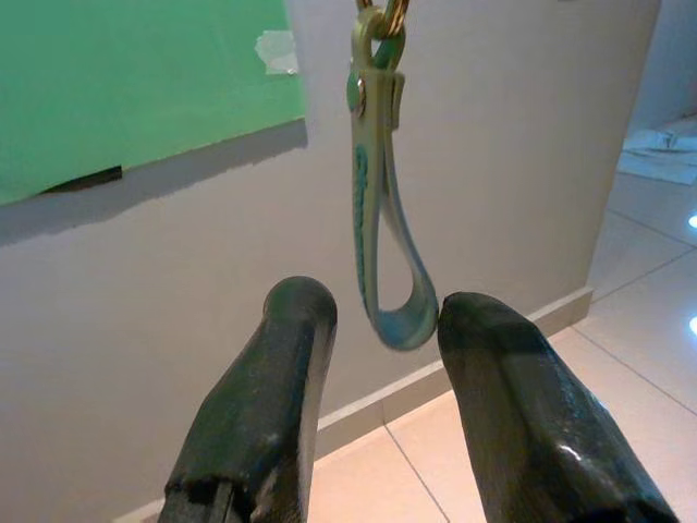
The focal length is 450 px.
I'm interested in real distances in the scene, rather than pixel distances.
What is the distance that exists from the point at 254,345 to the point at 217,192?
514 mm

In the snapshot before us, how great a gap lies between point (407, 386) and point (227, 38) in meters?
0.719

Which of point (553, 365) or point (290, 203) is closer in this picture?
point (553, 365)

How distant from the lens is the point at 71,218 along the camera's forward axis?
19.20 inches

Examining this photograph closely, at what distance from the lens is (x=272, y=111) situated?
0.522 meters

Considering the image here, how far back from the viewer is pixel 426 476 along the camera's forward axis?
0.860 m

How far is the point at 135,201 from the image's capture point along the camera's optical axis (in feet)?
1.678

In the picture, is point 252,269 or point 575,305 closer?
point 252,269

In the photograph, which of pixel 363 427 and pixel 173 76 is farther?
pixel 363 427

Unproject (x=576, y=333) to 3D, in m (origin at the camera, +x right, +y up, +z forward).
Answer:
(0.546, -0.161, 1.078)

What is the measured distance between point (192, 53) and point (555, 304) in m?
0.948

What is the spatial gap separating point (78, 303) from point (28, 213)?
0.423 ft

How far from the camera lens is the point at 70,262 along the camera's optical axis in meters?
0.512

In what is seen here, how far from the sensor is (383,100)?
0.080m

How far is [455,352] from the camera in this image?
0.092m

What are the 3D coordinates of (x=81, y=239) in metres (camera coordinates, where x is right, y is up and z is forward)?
(-0.308, 0.032, 0.504)

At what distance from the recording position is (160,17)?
42.5 centimetres

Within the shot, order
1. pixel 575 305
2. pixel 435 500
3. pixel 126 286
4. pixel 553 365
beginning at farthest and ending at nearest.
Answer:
pixel 575 305
pixel 435 500
pixel 126 286
pixel 553 365

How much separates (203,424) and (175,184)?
51.3 cm

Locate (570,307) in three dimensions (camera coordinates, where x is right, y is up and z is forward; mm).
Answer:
(532, -98, 1082)

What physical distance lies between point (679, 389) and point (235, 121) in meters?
1.027

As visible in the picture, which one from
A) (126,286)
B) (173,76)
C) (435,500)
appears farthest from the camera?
(435,500)

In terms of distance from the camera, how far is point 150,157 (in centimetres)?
48.2
